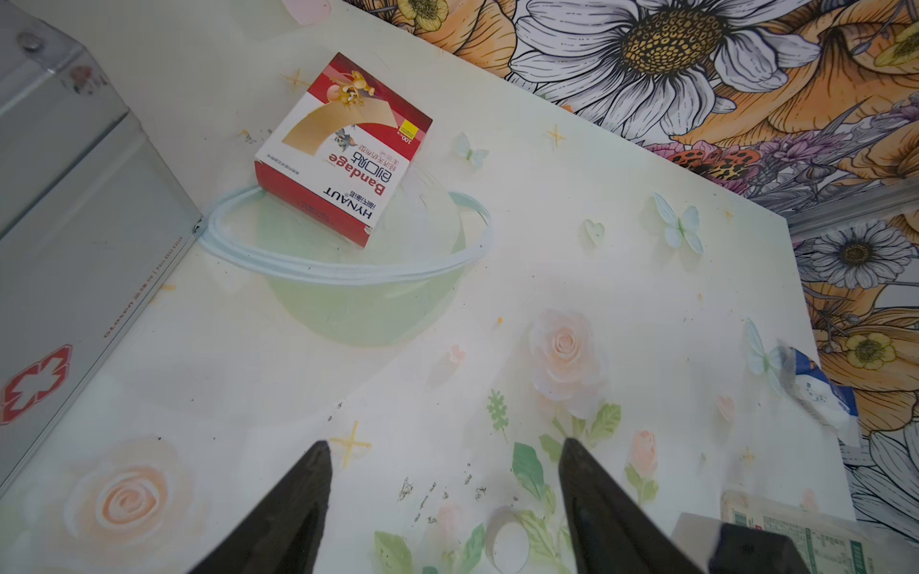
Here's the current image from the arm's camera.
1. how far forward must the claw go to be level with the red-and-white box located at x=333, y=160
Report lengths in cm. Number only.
22.2
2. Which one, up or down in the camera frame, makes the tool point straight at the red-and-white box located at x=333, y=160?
up
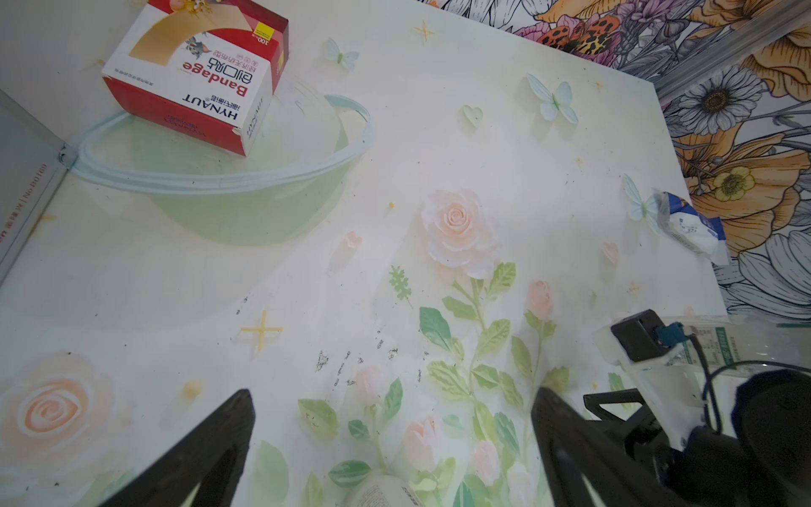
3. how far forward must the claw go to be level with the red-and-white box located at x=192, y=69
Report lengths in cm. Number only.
21.9
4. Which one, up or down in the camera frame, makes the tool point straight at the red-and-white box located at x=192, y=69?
up
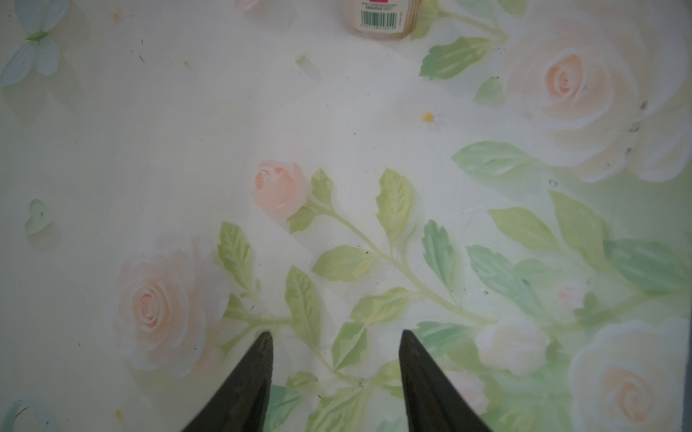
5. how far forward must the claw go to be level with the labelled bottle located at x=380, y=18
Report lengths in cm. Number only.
15.6
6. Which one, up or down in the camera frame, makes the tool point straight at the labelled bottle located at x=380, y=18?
up
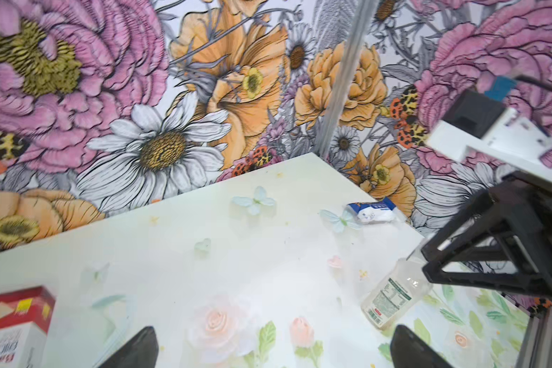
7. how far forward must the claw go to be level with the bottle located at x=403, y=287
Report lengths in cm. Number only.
21.9
